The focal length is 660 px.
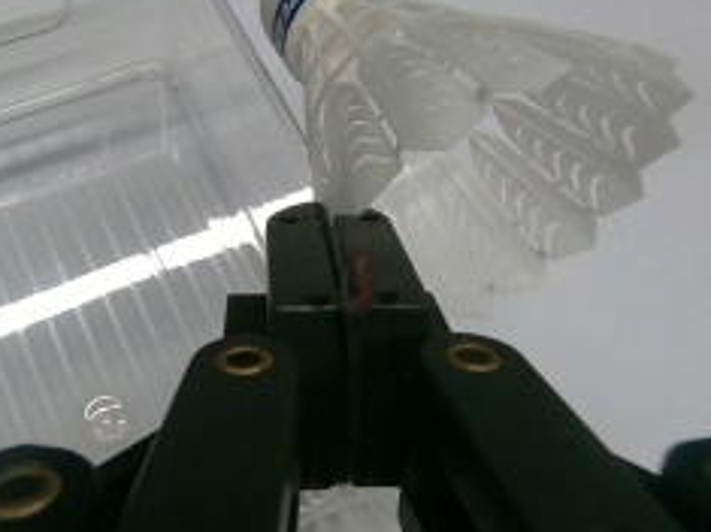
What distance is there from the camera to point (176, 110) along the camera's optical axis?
0.258 m

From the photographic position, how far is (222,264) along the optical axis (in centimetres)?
23.9

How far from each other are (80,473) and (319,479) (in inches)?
1.49

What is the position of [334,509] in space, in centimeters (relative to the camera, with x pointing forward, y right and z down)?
(17.5, -0.6, 6.6)

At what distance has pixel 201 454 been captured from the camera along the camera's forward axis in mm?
62

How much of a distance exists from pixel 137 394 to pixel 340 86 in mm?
140

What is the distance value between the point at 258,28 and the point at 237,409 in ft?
0.796

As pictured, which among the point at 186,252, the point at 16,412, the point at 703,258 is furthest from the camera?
the point at 703,258

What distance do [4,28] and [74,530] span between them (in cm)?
26.0

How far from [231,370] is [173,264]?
0.167 metres

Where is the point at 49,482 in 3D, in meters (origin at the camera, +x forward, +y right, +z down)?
(0.058, -0.029, 0.020)

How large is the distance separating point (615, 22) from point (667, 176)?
3.16 inches

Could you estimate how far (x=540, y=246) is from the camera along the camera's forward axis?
0.478 ft

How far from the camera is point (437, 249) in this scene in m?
0.147

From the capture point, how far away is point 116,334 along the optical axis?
221 millimetres

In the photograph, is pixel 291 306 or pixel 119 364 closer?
pixel 291 306

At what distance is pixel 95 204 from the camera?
0.776 feet

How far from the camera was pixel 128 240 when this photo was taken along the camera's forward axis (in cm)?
23.5

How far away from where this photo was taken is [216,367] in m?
0.077

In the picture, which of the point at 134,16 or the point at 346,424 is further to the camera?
the point at 134,16

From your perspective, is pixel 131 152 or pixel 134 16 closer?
pixel 131 152

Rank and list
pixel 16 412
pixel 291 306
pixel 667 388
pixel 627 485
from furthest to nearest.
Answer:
pixel 667 388 > pixel 16 412 > pixel 291 306 > pixel 627 485

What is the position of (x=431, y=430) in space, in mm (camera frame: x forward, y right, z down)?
(79, 9, 20)
